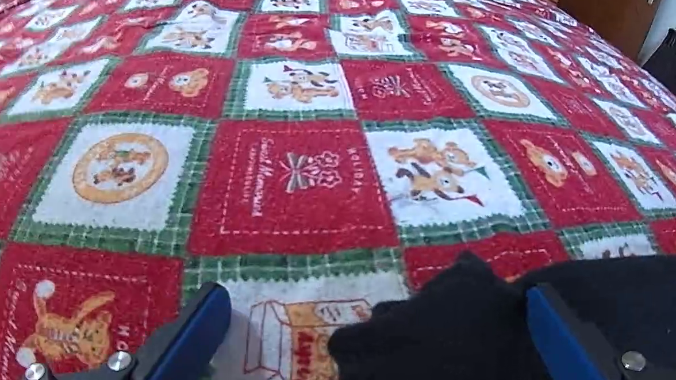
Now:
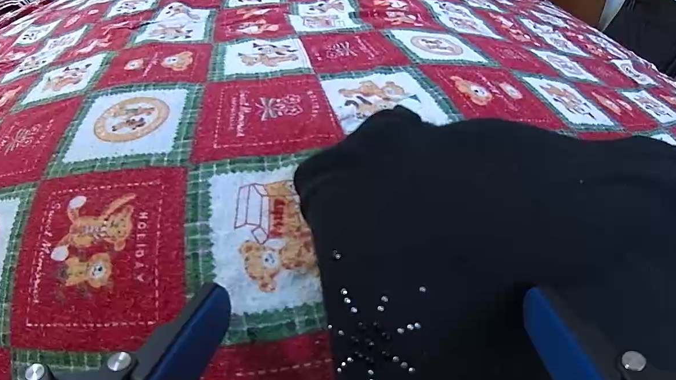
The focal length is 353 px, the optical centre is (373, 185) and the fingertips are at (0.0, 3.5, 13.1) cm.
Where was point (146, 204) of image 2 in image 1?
[128, 314]
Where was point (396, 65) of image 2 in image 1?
[457, 118]
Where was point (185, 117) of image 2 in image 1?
[187, 174]
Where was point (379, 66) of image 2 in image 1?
[437, 118]
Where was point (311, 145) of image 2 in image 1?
[352, 244]
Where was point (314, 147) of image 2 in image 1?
[356, 247]
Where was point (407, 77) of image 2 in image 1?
[472, 138]
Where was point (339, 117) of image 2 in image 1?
[389, 196]
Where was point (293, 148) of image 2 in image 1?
[327, 245]
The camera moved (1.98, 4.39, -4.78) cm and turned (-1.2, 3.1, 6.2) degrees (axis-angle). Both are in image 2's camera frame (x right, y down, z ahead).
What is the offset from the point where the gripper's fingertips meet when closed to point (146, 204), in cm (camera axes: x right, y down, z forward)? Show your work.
Same point in image 1: (128, 314)
Lens distortion: too large to triangulate
Estimated depth ≈ 14.0 cm
Right of the camera ≈ -10.6 cm
Down from the camera ≈ 0.9 cm
From the fingertips = (right, down, depth) - fingertips = (-10.6, 0.9, 14.0) - (0.0, 3.5, 13.1) = (-10.6, -2.6, 0.9) cm
Between the fingers? no
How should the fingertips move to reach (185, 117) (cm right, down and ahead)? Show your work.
Same point in image 1: (187, 174)
Lens distortion: too large to triangulate
Estimated depth ≈ 19.4 cm
Right of the camera ≈ -11.7 cm
Down from the camera ≈ -4.2 cm
From the fingertips = (right, down, depth) - fingertips = (-11.7, -4.2, 19.4) - (0.0, 3.5, 13.1) = (-11.7, -7.7, 6.3) cm
Between the fingers? no
